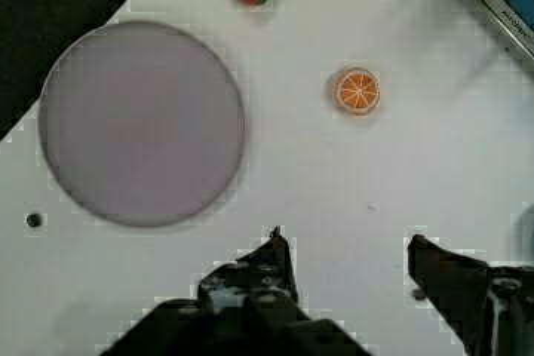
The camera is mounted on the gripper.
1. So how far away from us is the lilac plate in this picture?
It's about 491 mm away.
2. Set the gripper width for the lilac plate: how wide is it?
About 218 mm across.
